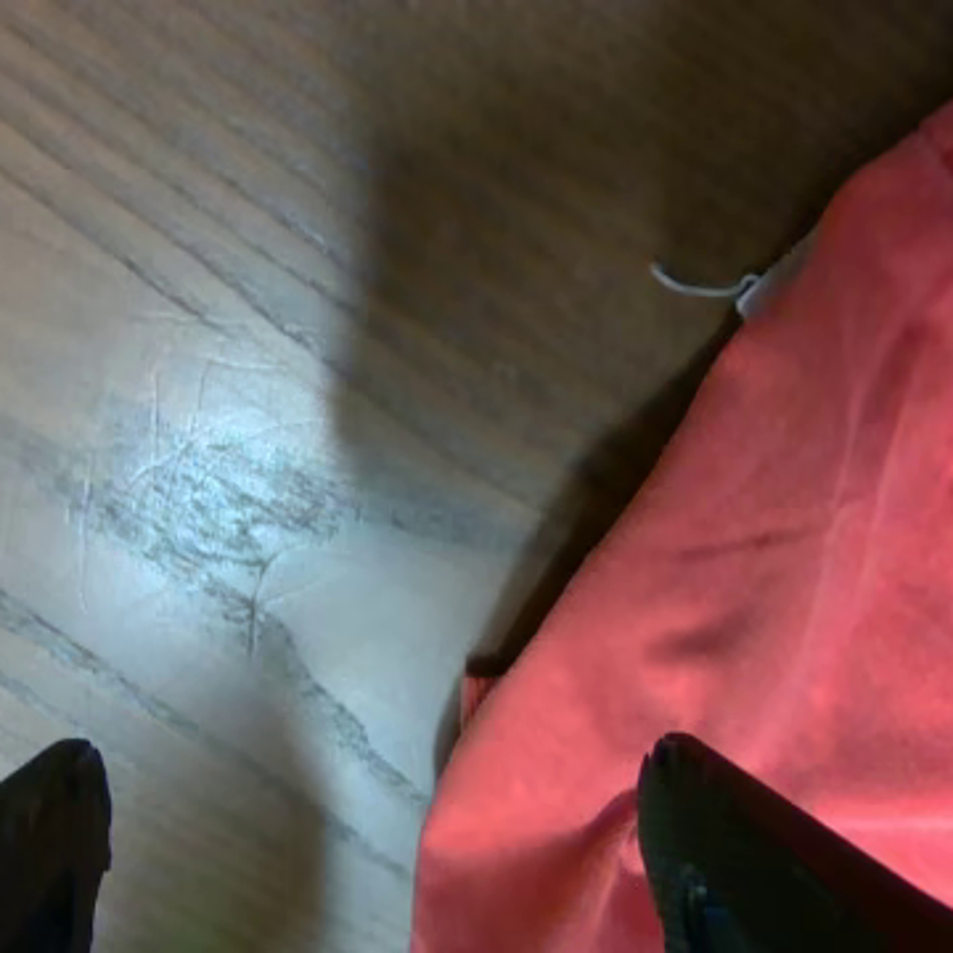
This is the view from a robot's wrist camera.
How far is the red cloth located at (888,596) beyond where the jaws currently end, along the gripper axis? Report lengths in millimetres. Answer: 60 millimetres.
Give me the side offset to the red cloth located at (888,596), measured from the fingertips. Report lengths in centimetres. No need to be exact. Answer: 9 centimetres to the right.
